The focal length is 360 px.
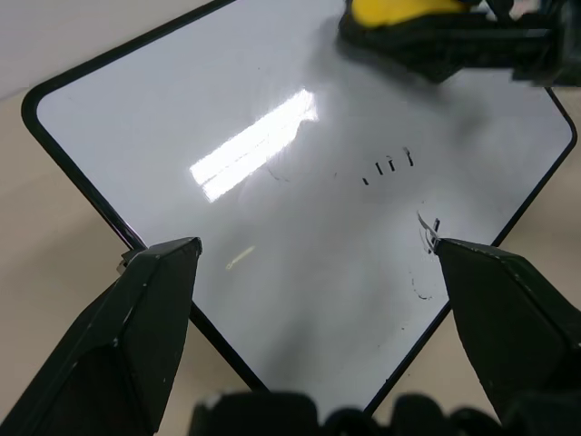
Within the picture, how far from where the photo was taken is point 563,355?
60 mm

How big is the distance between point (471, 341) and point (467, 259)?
20mm

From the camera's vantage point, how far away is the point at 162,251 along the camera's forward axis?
8.1cm

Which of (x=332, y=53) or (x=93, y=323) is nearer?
(x=93, y=323)

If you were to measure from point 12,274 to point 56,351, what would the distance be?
14.8 centimetres

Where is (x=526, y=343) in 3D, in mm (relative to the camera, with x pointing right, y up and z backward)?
(45, -24, -67)

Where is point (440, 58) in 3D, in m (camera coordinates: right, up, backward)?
(0.071, 0.077, -0.169)

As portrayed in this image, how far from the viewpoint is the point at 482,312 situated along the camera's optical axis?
8.0cm

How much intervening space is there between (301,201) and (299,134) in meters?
0.035

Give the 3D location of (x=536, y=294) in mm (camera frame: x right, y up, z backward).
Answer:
(47, -15, -68)

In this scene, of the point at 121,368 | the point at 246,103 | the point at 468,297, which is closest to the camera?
the point at 121,368

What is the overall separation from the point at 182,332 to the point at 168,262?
0.023 m

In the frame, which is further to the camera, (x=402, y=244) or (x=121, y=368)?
(x=402, y=244)

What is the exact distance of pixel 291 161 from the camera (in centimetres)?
18.3

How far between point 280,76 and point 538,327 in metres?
0.164

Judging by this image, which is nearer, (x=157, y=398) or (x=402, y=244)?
(x=157, y=398)

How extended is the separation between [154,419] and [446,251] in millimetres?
84

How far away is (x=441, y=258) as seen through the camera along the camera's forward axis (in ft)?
0.350

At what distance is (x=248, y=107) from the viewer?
0.179m

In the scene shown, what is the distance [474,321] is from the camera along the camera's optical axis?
83mm

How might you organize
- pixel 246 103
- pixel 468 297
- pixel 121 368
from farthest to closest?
pixel 246 103, pixel 468 297, pixel 121 368

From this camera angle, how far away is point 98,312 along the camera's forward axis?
0.211 feet

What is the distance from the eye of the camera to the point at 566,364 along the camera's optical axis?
60mm
